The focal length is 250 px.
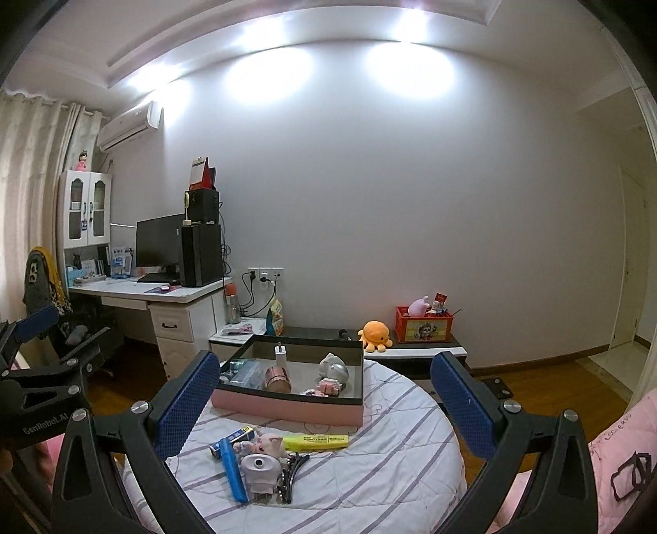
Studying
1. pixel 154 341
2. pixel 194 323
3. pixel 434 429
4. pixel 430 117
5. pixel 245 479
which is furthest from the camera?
pixel 154 341

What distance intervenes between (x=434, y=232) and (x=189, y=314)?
1.461m

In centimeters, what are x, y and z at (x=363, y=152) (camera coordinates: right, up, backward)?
(24.9, 78.6, -139.2)

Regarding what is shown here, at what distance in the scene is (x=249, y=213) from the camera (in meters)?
1.547

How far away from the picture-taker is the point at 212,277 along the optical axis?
144.5cm

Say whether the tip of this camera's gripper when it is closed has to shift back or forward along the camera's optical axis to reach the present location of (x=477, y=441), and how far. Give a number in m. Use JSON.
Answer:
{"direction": "back", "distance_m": 0.069}

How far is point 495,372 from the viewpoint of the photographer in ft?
4.918

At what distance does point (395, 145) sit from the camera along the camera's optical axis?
1.357 meters

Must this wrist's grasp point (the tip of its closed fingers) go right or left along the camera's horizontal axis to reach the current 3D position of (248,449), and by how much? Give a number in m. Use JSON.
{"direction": "left", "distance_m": 0.101}

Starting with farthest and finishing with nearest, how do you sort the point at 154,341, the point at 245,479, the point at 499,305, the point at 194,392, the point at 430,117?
1. the point at 154,341
2. the point at 499,305
3. the point at 430,117
4. the point at 245,479
5. the point at 194,392

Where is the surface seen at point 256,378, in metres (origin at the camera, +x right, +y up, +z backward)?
(-0.124, -0.179, -0.434)

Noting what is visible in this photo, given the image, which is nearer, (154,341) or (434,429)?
(434,429)

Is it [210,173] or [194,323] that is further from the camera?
[210,173]

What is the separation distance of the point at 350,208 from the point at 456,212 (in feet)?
2.210

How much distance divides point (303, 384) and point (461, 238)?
1379 mm

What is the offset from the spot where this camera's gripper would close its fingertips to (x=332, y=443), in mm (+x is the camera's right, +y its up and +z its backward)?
(13, -199, -184)

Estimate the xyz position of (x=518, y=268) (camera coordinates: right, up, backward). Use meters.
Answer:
(1.362, 0.087, -1.376)

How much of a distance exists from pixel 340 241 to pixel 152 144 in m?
1.802

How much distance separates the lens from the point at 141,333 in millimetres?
1906

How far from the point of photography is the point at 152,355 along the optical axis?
70.85 inches

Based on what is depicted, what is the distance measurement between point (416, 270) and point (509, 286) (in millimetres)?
729

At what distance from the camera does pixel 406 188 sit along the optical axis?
139.8cm

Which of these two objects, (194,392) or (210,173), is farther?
(210,173)

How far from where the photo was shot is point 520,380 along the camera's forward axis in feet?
4.416

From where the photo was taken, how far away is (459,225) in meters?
1.392

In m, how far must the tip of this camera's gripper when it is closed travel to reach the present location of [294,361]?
0.486

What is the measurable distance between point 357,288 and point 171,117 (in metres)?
2.046
